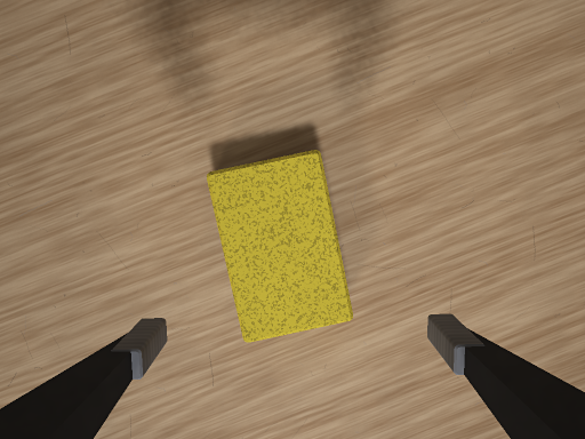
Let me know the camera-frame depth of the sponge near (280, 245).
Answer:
About 9.7 in from the camera.
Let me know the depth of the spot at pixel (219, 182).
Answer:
About 9.6 in from the camera.
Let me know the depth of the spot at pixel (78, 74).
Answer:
About 10.4 in from the camera.
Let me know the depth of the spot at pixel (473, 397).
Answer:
About 11.5 in from the camera.
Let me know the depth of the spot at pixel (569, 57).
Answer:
About 10.7 in from the camera.
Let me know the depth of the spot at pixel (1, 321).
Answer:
About 10.9 in from the camera.
